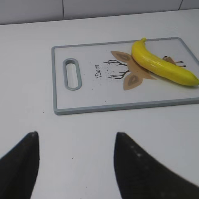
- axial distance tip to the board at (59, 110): 0.28m
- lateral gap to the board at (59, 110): Left: 0.03m
